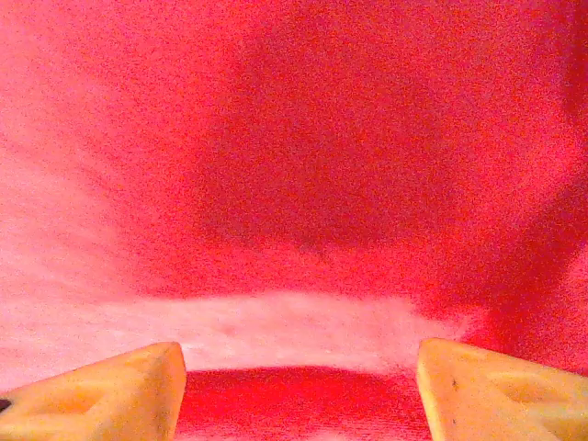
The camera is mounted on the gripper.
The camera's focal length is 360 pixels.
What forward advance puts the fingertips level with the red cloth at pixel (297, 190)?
about 2.5 centimeters
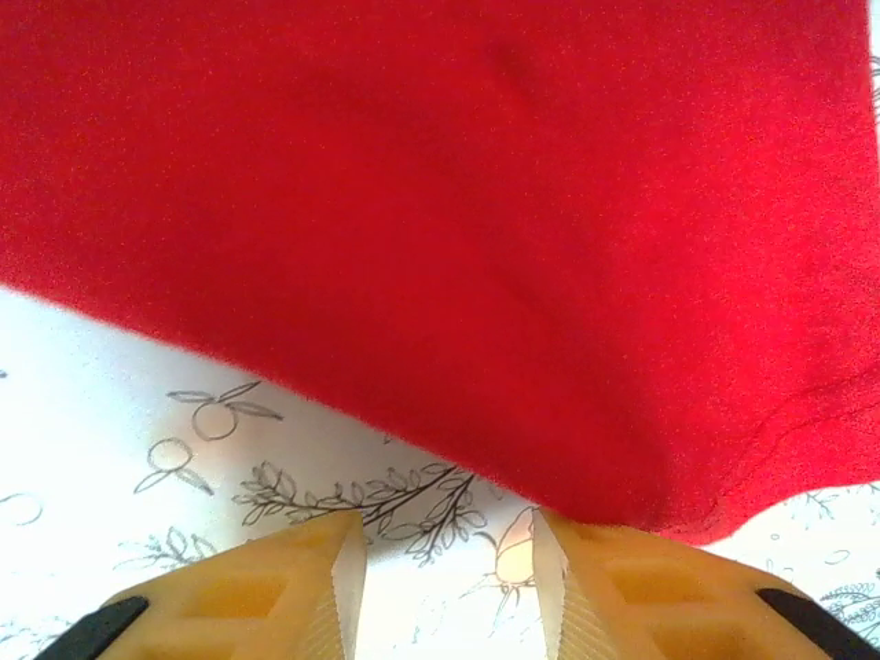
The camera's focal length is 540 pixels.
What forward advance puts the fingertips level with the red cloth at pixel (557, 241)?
about 2.1 centimeters
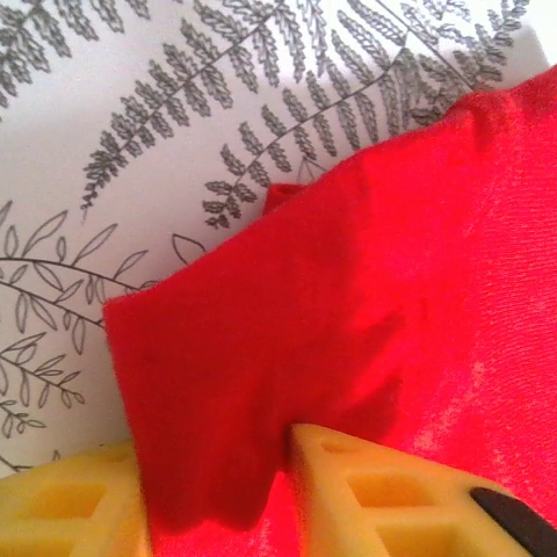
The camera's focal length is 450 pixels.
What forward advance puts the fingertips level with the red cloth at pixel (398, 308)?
about 1.4 centimeters
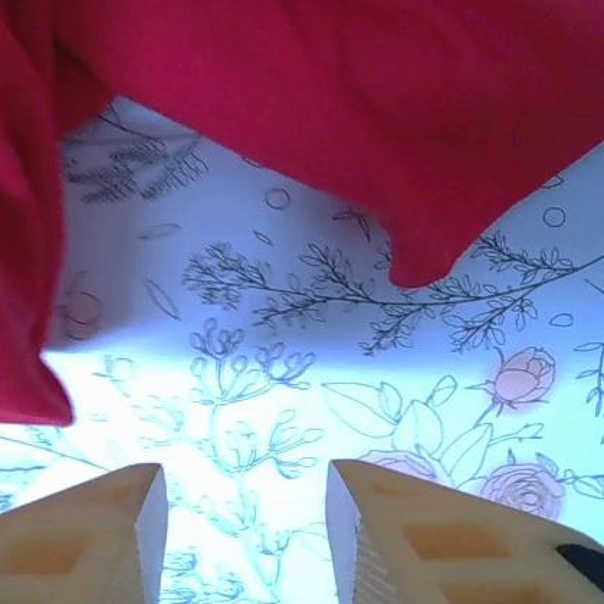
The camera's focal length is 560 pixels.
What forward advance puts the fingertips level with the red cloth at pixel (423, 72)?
about 7.9 centimeters
